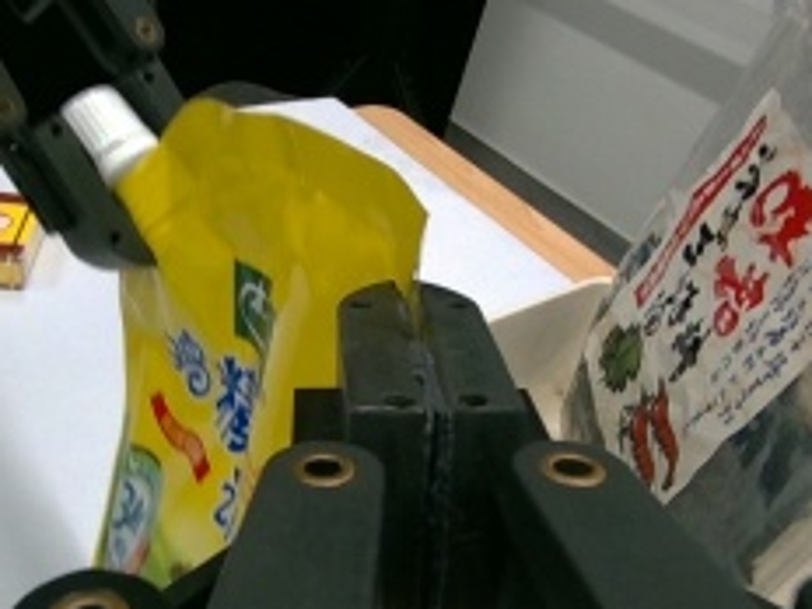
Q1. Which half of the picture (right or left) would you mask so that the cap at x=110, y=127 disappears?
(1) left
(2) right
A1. 1

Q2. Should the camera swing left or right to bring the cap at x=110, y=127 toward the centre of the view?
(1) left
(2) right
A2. 1

